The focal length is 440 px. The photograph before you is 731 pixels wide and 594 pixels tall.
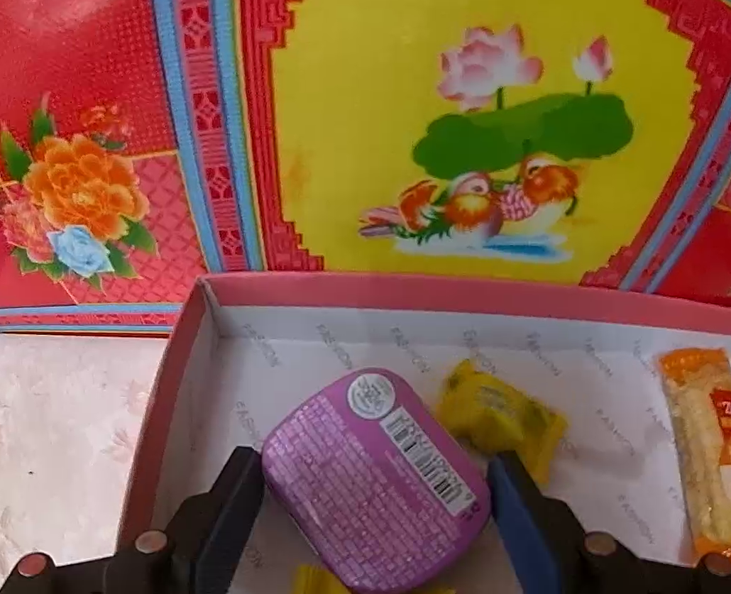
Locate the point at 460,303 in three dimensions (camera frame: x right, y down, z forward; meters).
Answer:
(0.032, 0.002, 0.146)

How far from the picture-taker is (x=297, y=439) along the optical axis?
112 mm

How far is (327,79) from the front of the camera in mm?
91

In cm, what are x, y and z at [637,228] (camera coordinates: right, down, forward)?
(8.9, -2.5, 12.2)

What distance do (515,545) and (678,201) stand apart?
0.115 meters

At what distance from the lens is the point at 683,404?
13.4 cm

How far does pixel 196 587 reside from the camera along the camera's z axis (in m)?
0.062

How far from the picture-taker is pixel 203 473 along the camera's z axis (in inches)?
4.80

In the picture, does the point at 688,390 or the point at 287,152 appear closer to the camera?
the point at 287,152

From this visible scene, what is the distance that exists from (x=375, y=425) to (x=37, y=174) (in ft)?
0.409

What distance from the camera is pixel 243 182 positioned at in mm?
112

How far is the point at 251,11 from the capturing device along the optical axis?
0.077m

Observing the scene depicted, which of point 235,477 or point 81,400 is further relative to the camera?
point 81,400

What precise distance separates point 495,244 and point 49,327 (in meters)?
0.180

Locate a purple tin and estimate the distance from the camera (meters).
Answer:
(377, 484), 0.105 meters

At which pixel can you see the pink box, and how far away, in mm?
[461, 284], 141 mm

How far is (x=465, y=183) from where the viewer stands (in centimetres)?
11.4

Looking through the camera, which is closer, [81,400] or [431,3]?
[431,3]

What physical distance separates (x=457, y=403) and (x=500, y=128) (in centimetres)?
8.1
